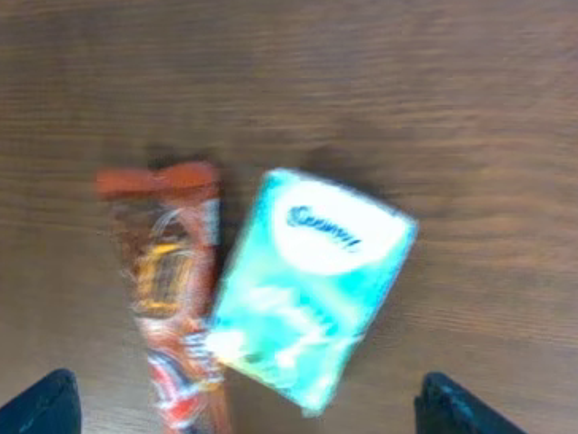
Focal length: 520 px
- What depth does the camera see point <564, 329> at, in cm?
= 18.8
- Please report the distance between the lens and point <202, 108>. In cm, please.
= 22.2
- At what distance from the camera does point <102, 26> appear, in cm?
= 23.4
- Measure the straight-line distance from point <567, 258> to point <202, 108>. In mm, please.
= 152
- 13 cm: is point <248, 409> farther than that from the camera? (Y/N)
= Y
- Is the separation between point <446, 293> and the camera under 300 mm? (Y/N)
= Y
